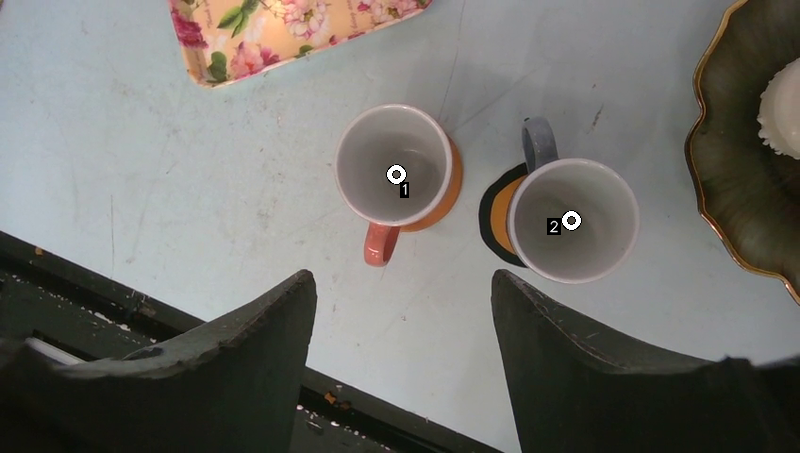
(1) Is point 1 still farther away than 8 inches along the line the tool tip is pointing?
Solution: no
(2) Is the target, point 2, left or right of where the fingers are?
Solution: right
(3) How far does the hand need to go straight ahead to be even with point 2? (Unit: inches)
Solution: 4.3 inches
